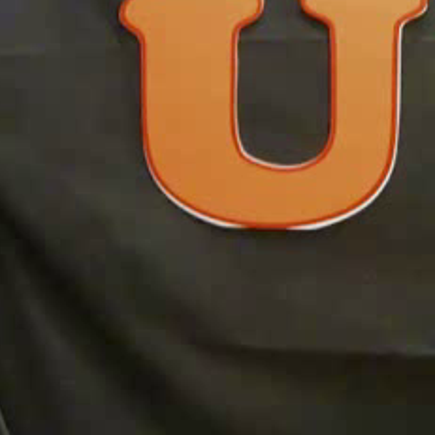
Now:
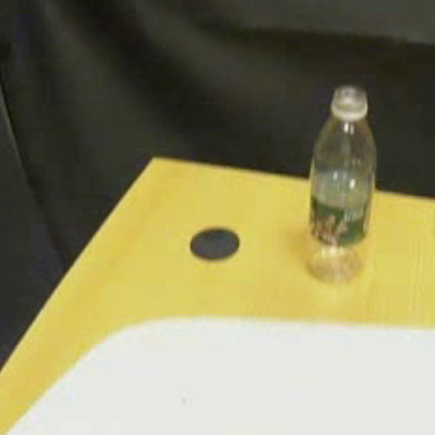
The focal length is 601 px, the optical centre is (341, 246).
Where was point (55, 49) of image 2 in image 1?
[42, 348]
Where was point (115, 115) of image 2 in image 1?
[111, 427]
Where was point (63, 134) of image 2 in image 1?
out of view
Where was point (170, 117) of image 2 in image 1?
[167, 433]
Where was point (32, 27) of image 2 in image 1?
[16, 322]
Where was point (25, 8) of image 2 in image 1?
[7, 301]
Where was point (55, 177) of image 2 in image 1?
out of view
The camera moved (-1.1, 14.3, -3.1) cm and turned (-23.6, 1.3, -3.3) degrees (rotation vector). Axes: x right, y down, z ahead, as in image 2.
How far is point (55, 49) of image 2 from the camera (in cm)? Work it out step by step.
Match in image 1: (42, 348)
Lens distortion: too large to triangulate
Depth by eye ≈ 71.8 cm
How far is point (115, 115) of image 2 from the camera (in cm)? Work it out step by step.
Match in image 1: (111, 427)
Lens distortion: too large to triangulate
Depth by eye ≈ 78.3 cm
